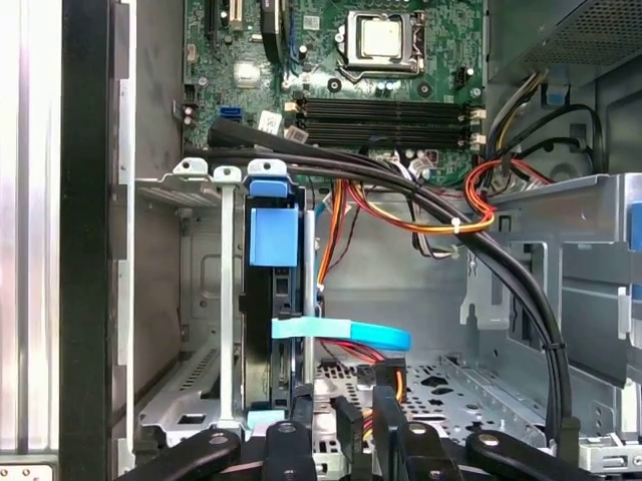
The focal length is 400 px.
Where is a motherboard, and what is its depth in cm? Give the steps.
Position in the image: (335, 74)
Edges: (185, 93), (483, 93)
Size in pixels = 483 - 185 = 298 px
Actual size ≈ 24.3 cm
Depth = focal length * actual size / size in pixels = 400 * 24.3 / 298 = 32.6 cm
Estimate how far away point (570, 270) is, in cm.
22.4
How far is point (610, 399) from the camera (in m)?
0.195
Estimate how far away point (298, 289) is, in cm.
18.8
